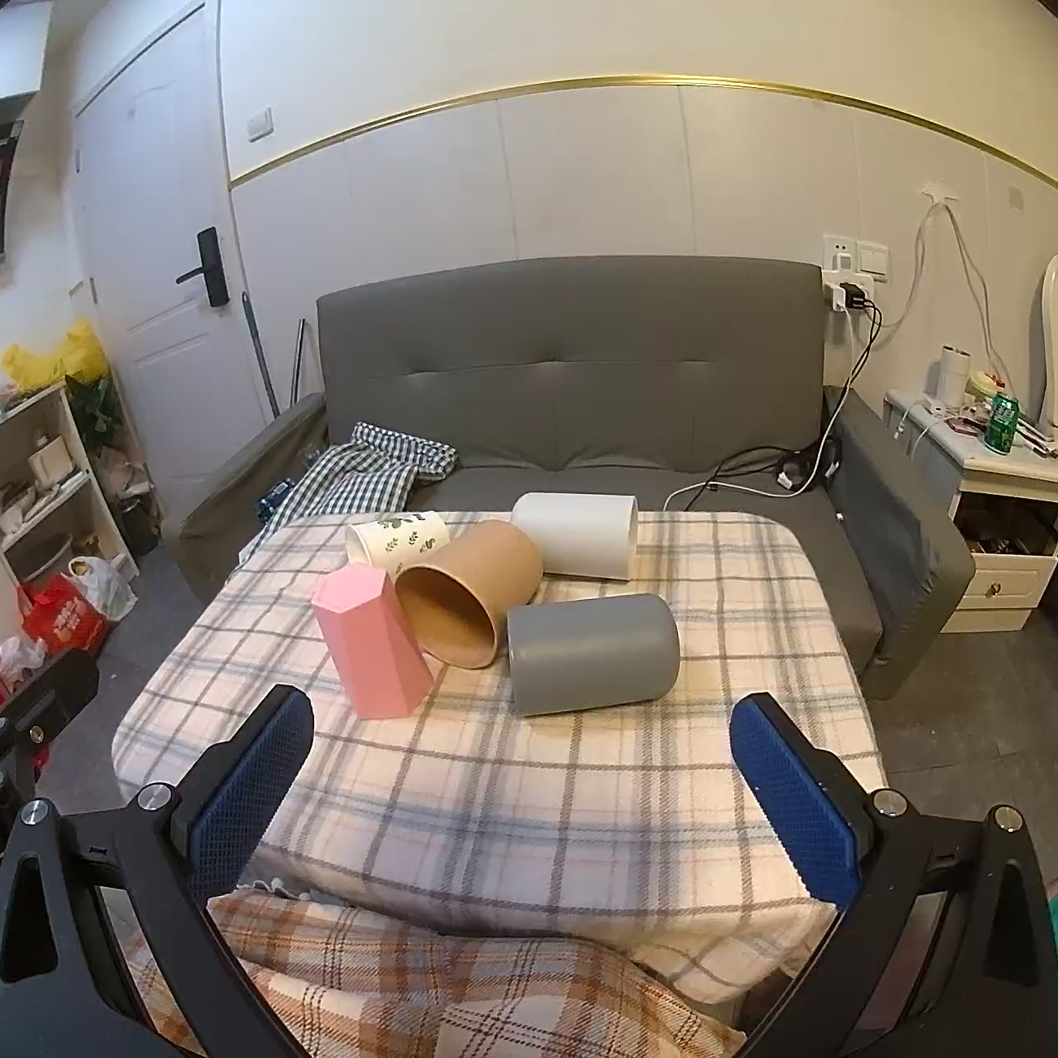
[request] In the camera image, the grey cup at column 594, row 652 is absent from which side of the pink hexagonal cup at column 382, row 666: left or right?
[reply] left
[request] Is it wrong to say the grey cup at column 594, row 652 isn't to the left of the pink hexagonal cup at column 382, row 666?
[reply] no
